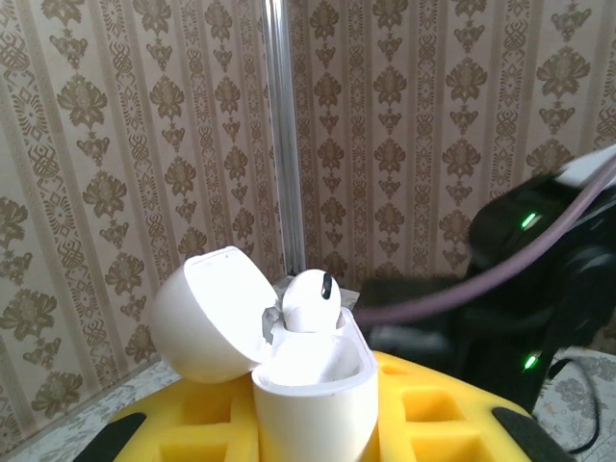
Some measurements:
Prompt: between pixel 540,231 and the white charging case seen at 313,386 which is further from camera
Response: pixel 540,231

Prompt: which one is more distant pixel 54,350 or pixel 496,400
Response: pixel 54,350

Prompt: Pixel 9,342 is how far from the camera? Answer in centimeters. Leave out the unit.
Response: 49.6

